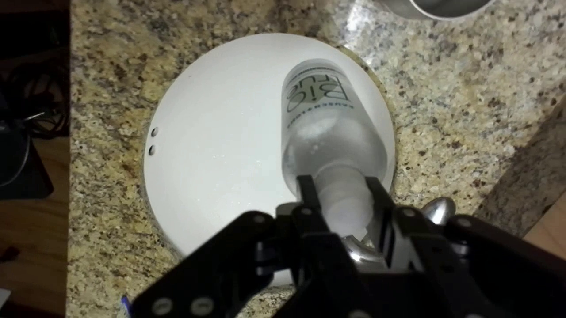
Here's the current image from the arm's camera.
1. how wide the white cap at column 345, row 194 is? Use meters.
~0.023 meters
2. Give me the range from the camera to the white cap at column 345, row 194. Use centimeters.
~13.8 centimeters
